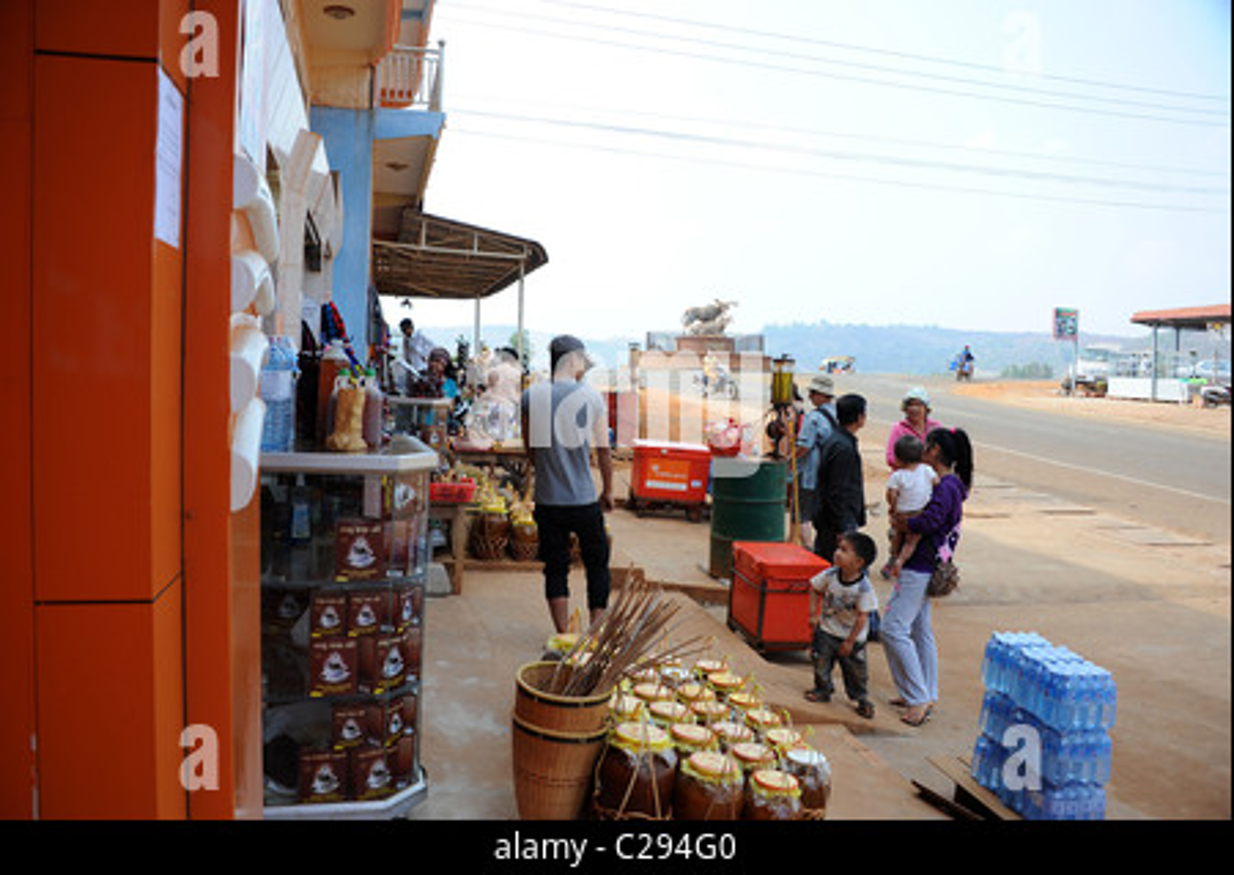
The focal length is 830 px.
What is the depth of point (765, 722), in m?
3.256
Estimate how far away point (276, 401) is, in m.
2.809
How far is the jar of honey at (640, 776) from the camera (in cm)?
277.0
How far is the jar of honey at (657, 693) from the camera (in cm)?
331.8
